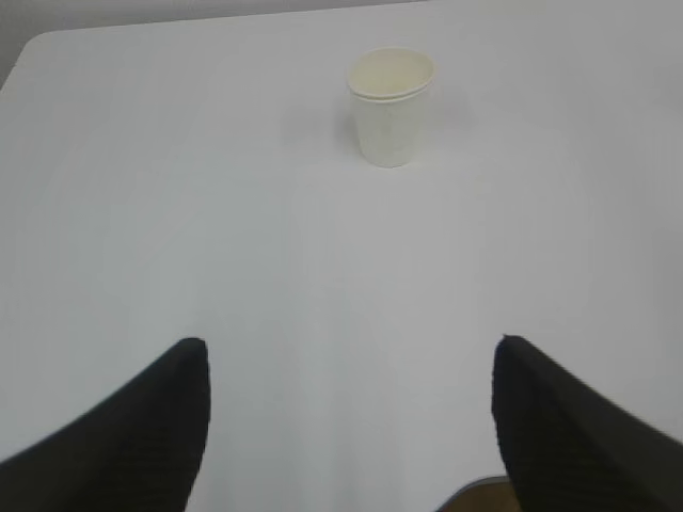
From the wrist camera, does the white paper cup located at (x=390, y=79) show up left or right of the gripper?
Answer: right
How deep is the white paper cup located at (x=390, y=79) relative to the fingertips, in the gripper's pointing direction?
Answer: approximately 15.6 inches
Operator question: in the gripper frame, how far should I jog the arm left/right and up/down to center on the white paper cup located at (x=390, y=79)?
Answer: right 1.5 inches, then up 1.4 inches
